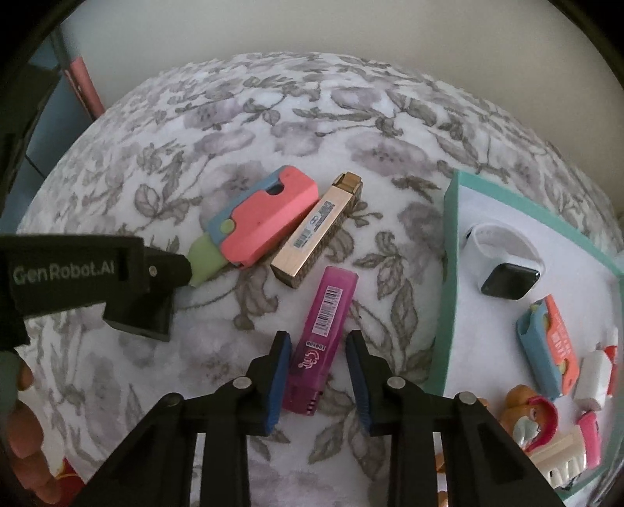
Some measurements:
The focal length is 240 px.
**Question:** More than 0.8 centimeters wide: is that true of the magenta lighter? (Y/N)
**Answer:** Y.

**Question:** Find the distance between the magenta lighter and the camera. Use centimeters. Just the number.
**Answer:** 11.5

